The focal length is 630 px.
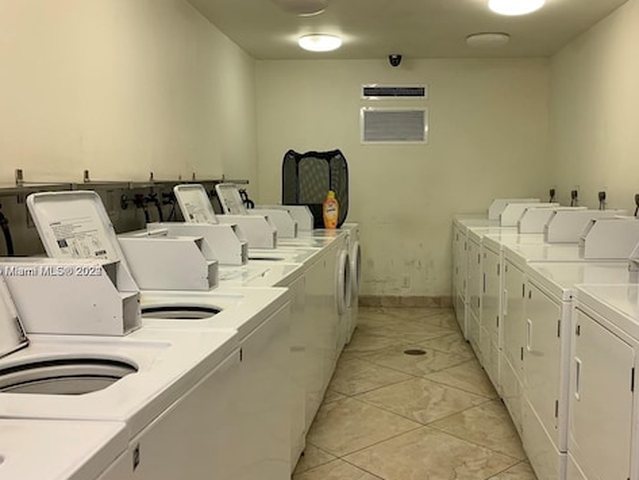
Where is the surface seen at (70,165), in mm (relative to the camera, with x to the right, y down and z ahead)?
(-1024, -304, 2715)

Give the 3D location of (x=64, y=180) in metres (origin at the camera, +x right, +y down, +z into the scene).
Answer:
(-1.03, -0.24, 2.66)

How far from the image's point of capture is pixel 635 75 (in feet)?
12.3

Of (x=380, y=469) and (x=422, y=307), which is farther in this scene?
(x=422, y=307)

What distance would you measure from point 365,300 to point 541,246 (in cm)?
314

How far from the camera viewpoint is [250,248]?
341 cm

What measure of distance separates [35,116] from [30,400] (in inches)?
65.9

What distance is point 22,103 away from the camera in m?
2.38

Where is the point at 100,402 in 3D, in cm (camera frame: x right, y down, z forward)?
(-35, 26, 103)

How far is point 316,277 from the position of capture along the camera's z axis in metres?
3.10

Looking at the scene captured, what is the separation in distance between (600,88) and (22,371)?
13.9 feet

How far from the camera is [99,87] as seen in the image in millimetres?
2942

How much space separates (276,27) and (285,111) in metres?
1.44

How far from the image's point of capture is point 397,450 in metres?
2.89

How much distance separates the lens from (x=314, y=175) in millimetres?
4829

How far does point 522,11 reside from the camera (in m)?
3.89

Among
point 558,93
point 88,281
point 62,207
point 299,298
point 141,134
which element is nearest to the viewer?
point 88,281

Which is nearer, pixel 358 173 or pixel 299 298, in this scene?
pixel 299 298

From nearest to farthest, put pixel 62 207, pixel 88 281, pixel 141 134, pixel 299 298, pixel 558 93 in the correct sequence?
pixel 88 281
pixel 62 207
pixel 299 298
pixel 141 134
pixel 558 93

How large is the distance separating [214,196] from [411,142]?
7.77ft

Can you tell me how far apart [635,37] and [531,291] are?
2.16m

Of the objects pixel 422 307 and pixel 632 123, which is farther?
pixel 422 307

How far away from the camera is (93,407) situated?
101 centimetres
